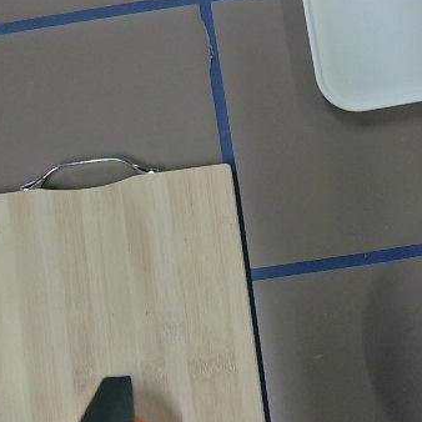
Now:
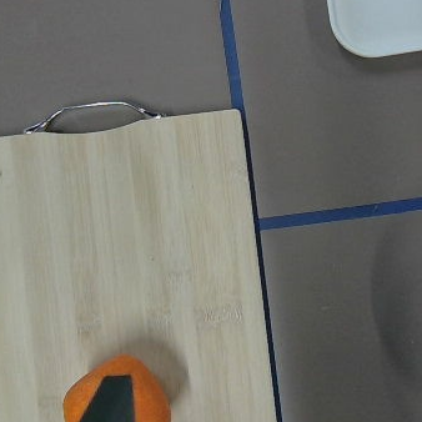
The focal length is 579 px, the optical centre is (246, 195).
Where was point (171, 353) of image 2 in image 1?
[166, 405]
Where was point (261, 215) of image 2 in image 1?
[253, 266]
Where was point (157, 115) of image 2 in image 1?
[150, 170]
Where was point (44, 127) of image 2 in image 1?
[40, 184]
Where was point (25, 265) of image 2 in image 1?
[22, 319]
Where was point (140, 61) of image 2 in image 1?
[133, 118]
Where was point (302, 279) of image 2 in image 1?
[294, 328]
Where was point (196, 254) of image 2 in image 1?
[190, 306]
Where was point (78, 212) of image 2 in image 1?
[73, 267]
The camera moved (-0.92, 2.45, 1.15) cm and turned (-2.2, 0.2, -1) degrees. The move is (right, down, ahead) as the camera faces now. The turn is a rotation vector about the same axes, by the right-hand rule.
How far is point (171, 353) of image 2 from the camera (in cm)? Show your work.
Match in image 1: (166, 405)
Lens distortion: small
Without the rotation = (166, 405) rotated by (2.2, -0.2, 1) degrees = (162, 379)
Disparity in y = 379 - 353 = 26 px
Pixels from centre = 379 - 195 = 184 px
Depth = (focal length × move down - pixels from centre × move ahead) / disparity = (579 × 2.45 - 184 × 1.15) / 26 = (1418.55 - 211.6) / 26 = 1206.95 / 26 = 46.4 cm
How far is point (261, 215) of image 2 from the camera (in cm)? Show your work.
Match in image 1: (253, 266)
Lens distortion: small
Without the rotation = (253, 266) rotated by (2.2, -0.2, 1) degrees = (250, 244)
Disparity in y = 244 - 215 = 29 px
Pixels from centre = 244 - 195 = 49 px
Depth = (focal length × move down - pixels from centre × move ahead) / disparity = (579 × 2.45 - 49 × 1.15) / 29 = (1418.55 - 56.35) / 29 = 1362.2 / 29 = 47.0 cm
